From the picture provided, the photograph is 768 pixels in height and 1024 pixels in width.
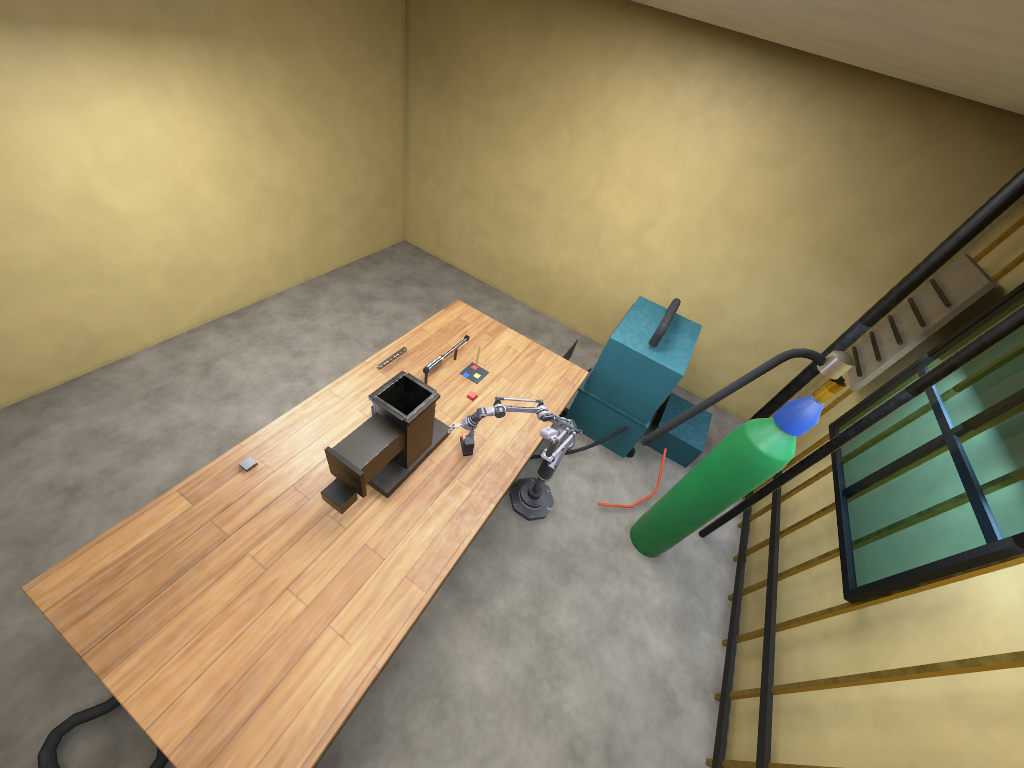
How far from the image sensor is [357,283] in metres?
4.66

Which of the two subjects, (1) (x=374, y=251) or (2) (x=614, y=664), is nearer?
(2) (x=614, y=664)

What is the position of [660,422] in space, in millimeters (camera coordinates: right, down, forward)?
(1434, 372, 3613)

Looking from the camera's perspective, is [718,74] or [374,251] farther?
[374,251]

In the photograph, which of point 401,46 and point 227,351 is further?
point 401,46

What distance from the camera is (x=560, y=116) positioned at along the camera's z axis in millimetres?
3652

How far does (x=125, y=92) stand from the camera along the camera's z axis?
8.203 feet

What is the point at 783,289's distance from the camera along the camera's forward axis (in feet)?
11.48

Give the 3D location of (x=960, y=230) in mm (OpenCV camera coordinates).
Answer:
(2340, -801, 1952)

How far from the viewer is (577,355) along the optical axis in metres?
4.61

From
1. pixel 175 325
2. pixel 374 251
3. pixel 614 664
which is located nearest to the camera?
pixel 614 664

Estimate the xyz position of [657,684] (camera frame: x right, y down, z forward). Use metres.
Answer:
(0.955, 1.972, 2.456)

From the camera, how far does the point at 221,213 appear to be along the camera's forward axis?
10.994ft

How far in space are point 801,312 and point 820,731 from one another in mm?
3161

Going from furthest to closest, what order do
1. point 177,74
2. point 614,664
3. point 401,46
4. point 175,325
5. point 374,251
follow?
point 374,251 → point 401,46 → point 175,325 → point 177,74 → point 614,664

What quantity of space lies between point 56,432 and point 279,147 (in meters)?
2.91

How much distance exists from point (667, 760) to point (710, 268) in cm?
383.8

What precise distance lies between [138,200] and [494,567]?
3.84m

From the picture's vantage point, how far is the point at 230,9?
107.45 inches

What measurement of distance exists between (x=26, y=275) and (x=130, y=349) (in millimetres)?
864

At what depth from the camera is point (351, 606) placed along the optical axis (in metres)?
1.68

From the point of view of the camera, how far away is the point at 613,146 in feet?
11.69

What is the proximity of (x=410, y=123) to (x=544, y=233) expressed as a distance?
2111 mm
